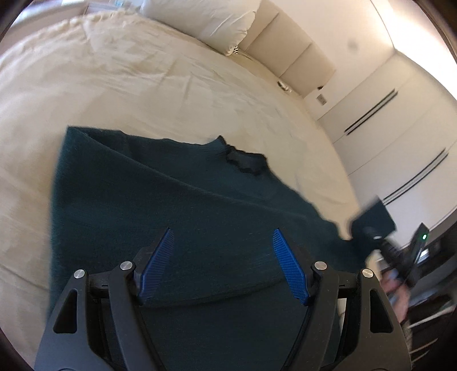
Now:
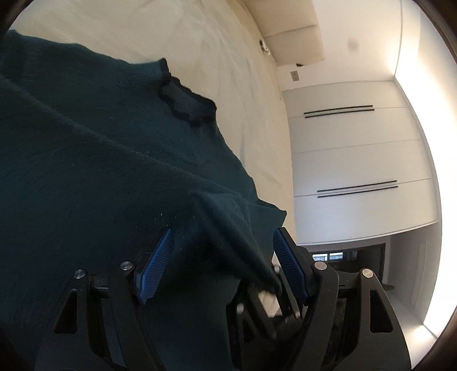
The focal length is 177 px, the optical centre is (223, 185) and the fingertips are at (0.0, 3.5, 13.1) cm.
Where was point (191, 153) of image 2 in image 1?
[260, 194]
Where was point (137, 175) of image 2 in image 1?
[231, 209]
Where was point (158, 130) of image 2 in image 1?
[235, 181]
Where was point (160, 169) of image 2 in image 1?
[244, 206]
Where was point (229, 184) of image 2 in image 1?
[294, 210]
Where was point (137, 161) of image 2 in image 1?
[229, 202]
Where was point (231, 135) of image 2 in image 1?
[285, 176]
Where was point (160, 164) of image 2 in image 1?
[243, 202]
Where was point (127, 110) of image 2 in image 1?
[213, 173]
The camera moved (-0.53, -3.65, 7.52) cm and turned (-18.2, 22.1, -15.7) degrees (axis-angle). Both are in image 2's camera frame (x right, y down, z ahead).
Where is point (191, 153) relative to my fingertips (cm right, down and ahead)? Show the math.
Match in image 1: (260, 194)
Lens distortion: too large to triangulate
Estimated depth ≈ 18.1 cm
Right of the camera = (x - centre x) * depth / focal length = (191 - 223) * 18.1 / 177 = -3.3 cm
Down from the camera = (y - centre y) * depth / focal length = (153 - 185) * 18.1 / 177 = -3.3 cm
From the fingertips = (right, down, depth) - fingertips = (-3.3, -3.3, 18.1) - (0.0, 3.5, 13.1) = (-3.3, -6.8, 5.0) cm
If I closed now, would that point be between the fingertips? no
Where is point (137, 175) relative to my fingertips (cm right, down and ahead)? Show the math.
Match in image 1: (231, 209)
Lens distortion: too large to triangulate
Estimated depth ≈ 11.9 cm
Right of the camera ≈ -6.3 cm
Down from the camera ≈ -0.7 cm
From the fingertips = (right, down, depth) - fingertips = (-6.3, -0.7, 11.9) - (0.0, 3.5, 13.1) = (-6.3, -4.2, -1.2) cm
If I closed now, would that point be between the fingertips? no
